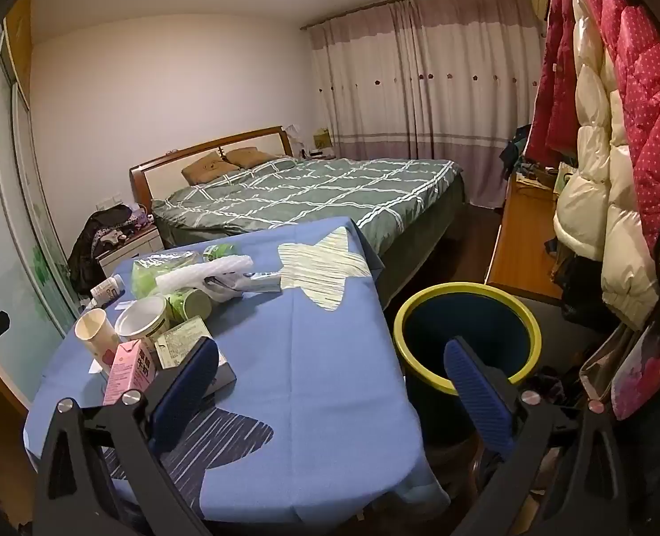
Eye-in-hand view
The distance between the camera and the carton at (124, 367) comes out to 0.24 m.
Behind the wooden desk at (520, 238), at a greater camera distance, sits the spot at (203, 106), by 1.42 m.
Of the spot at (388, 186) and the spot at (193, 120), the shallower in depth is the spot at (388, 186).
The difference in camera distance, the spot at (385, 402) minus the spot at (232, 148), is -2.34 m.
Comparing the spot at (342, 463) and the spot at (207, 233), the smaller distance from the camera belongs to the spot at (342, 463).
